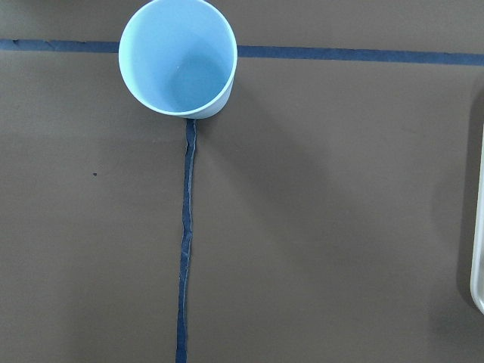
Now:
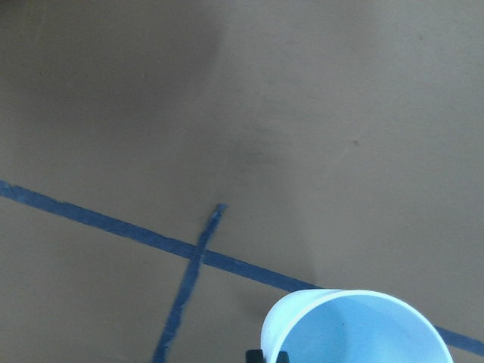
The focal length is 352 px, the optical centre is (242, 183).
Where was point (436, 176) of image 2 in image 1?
out of view
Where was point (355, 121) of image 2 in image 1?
out of view
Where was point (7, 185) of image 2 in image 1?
[45, 41]
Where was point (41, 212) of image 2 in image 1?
[74, 52]
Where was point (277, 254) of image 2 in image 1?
[253, 31]
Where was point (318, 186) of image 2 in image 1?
out of view
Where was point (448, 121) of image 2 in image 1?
out of view
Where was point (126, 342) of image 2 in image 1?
[160, 128]
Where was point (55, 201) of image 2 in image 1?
[80, 42]
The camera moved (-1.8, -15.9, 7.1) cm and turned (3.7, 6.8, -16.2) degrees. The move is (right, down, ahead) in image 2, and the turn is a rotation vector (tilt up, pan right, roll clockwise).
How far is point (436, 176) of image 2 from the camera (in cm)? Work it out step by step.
Same point in image 1: out of view, so can't triangulate
Depth by eye: about 25.3 cm
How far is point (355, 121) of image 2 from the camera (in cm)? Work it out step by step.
Same point in image 1: out of view, so can't triangulate
Depth by eye: about 25.0 cm
